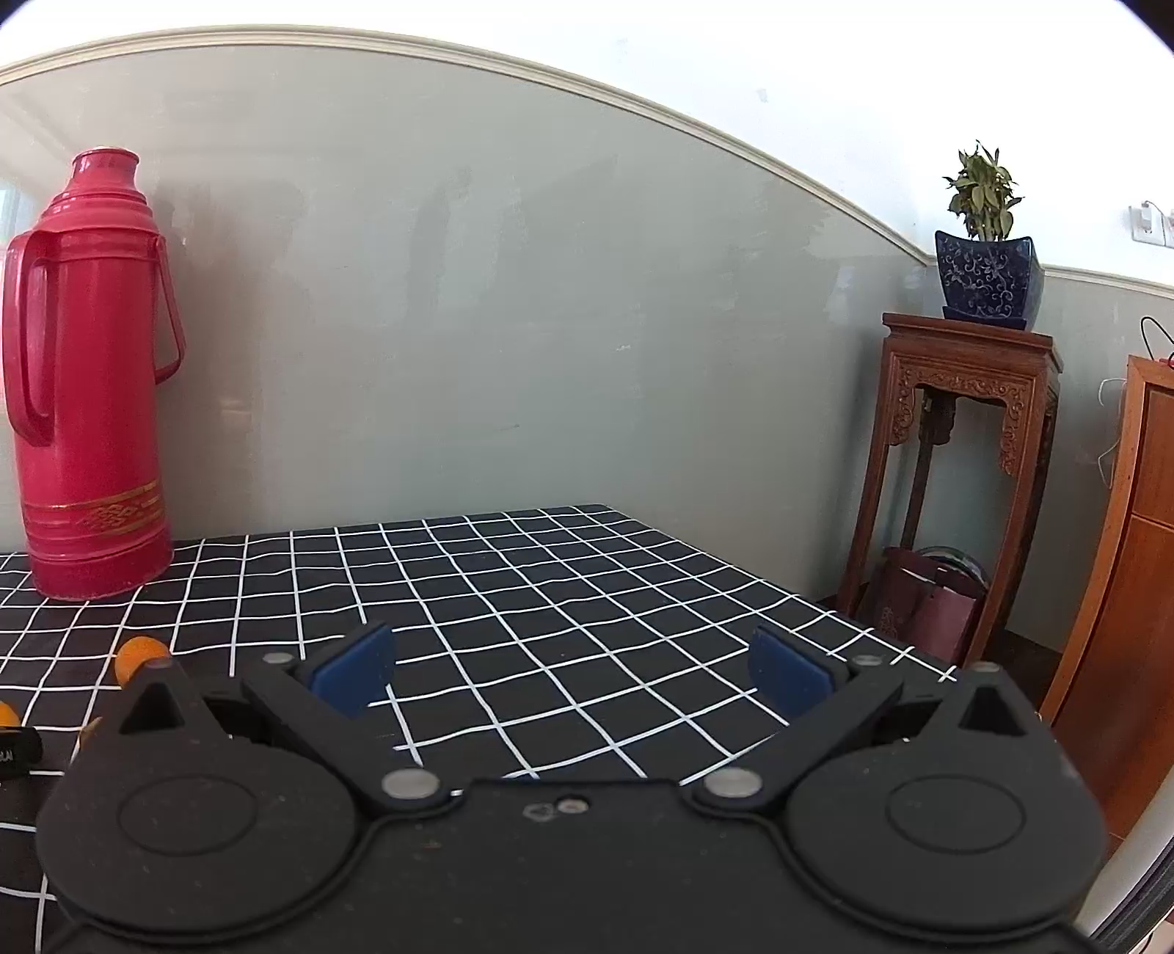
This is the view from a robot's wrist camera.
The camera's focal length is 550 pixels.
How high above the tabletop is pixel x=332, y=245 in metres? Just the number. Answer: 0.288
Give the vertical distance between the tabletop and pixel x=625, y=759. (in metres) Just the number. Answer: 0.000
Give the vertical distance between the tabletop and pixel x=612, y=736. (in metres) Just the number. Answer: 0.000
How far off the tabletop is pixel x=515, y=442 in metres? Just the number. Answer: 0.078
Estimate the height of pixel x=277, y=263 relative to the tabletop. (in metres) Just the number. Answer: 0.268
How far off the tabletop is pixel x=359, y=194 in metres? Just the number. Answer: 0.345
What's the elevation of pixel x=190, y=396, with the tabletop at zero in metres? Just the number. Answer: 0.139
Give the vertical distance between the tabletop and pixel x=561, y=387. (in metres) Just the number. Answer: 0.142
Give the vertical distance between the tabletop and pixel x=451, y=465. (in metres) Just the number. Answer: 0.055
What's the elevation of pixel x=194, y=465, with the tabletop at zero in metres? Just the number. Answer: 0.071
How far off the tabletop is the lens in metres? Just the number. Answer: 0.181
